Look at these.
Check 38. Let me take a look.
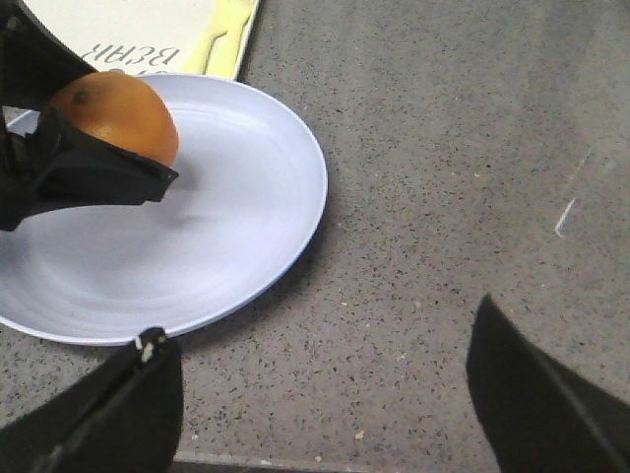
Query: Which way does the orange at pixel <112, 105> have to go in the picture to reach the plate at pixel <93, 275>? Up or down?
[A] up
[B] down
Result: B
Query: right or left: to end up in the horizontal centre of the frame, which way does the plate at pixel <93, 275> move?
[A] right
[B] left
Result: A
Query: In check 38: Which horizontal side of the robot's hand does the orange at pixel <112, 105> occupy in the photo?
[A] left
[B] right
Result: A
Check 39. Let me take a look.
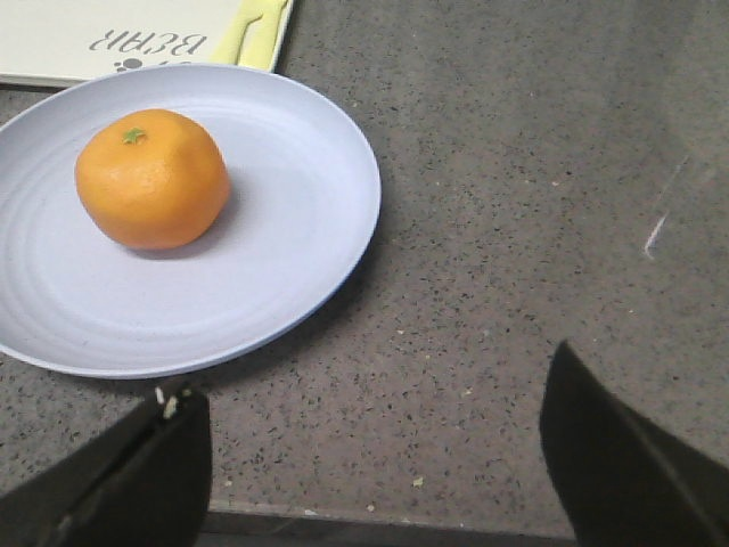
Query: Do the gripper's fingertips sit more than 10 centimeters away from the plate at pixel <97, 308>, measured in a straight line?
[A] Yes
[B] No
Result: A
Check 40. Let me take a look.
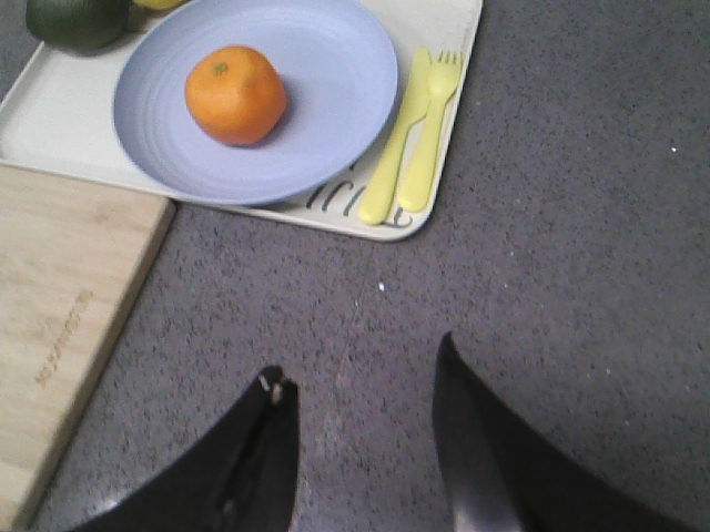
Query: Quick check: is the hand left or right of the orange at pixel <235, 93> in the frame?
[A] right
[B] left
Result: A
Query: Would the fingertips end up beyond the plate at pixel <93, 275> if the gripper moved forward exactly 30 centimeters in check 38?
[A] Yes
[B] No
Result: A
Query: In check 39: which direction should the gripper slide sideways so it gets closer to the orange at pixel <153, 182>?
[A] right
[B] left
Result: B
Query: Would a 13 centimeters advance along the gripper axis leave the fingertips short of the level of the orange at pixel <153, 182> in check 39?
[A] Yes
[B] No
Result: A
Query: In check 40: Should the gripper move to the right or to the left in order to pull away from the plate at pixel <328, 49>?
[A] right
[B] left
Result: A
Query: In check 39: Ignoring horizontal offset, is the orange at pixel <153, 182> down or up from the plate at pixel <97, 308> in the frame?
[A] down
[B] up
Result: B
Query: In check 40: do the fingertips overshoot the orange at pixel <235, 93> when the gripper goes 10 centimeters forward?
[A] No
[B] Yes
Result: A
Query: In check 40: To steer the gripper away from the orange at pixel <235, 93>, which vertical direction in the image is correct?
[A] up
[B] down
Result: B
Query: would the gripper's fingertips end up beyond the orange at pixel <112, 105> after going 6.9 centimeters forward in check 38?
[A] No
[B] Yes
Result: A
